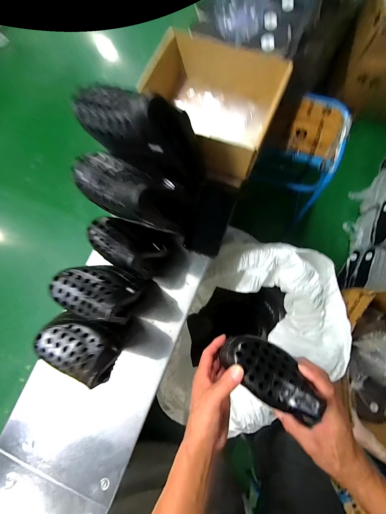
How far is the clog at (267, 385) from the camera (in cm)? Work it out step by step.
Opposite edges: (226, 340), (322, 417)
Physical span: about 17.6 cm
Apparent span = sqrt((322 - 226)^2 + (417 - 340)^2) = 123 px
Focal length: about 220 px
Depth = focal length * physical span / apparent span = 220 * 17.6 / 123 = 31.5 cm
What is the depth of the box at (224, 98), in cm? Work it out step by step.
Opposite edges: (273, 53), (219, 180)
Physical span: about 29.8 cm
Apparent span = sqrt((273 - 219)^2 + (180 - 53)^2) = 138 px
Depth = focal length * physical span / apparent span = 220 * 29.8 / 138 = 47.5 cm
